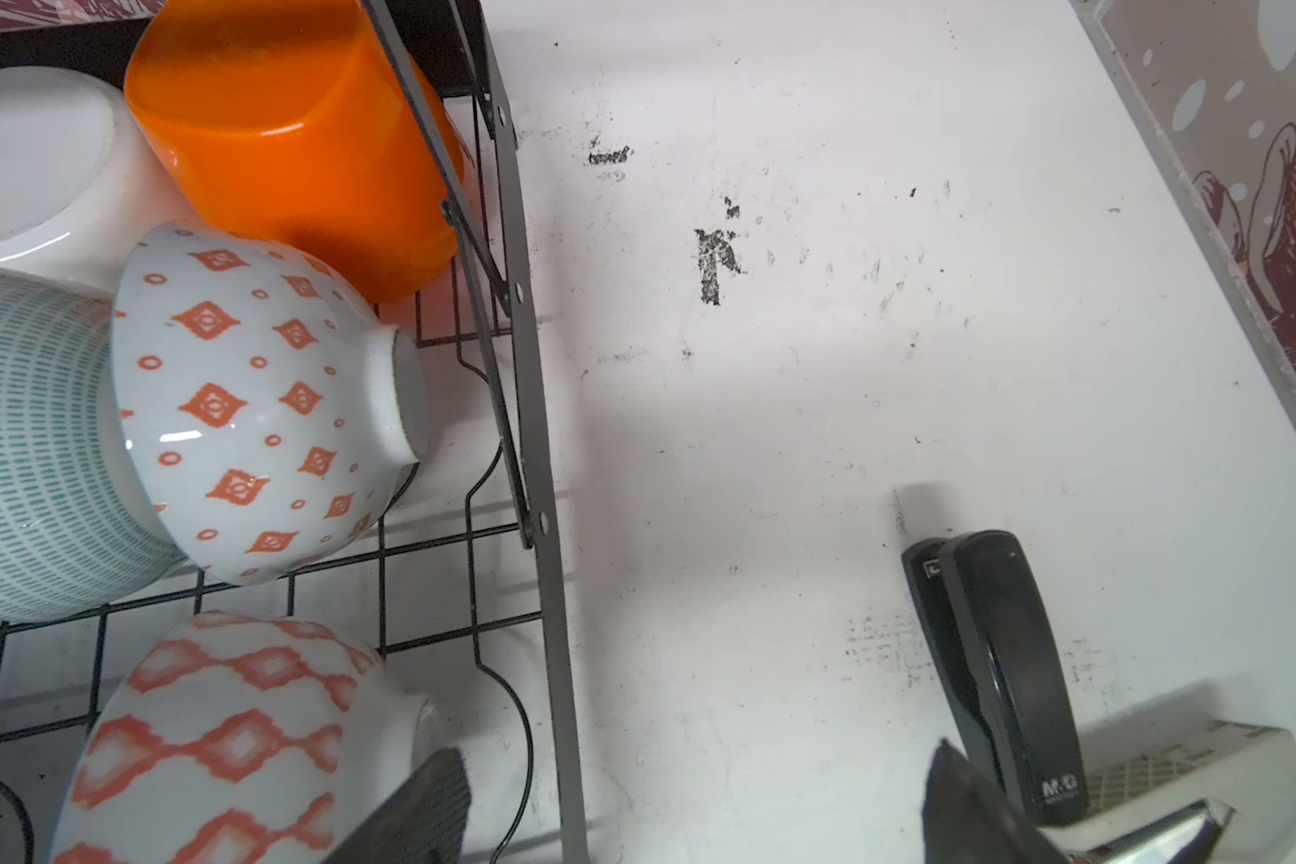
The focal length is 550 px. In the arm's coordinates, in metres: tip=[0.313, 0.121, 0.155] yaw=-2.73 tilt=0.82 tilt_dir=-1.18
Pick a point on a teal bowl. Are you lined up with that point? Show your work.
Teal bowl: pixel (69, 495)
Where the gripper would land if lowered straight down: (683, 718)
Offset right in the picture ≈ -0.184 m
Offset up in the picture ≈ 0.064 m
Picture right, in the arm's axes = (cos(yaw), sin(yaw)) = (cos(-2.73), sin(-2.73)) = (-0.916, -0.400)
Picture up, in the arm's axes = (-sin(yaw), cos(yaw)) = (0.400, -0.916)
Move = offset right × picture right + offset up × picture up = -0.184 × (-0.916, -0.400) + 0.064 × (0.400, -0.916) = (0.194, 0.015) m
Goal = tip + move = (0.313, 0.121) + (0.194, 0.015) = (0.507, 0.136) m
Distance to move = √(0.194² + 0.015²) = 0.195 m
Lined up (within 0.02 m)? 0.195 ≥ 0.02, so no
